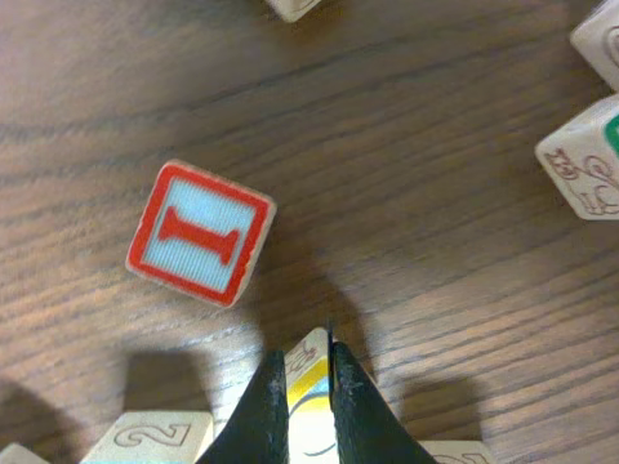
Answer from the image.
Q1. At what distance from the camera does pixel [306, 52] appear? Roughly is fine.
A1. 0.14 m

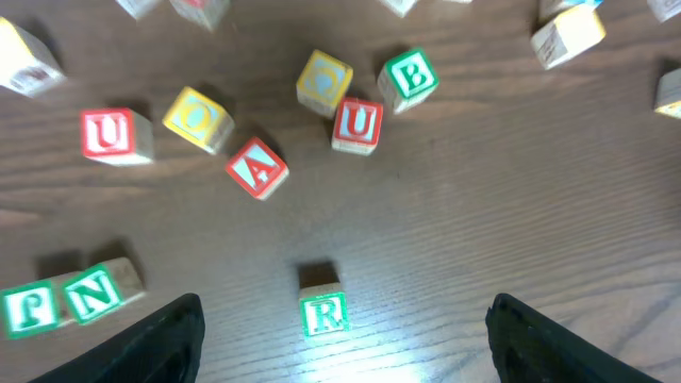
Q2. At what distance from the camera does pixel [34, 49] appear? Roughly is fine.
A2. 0.23 m

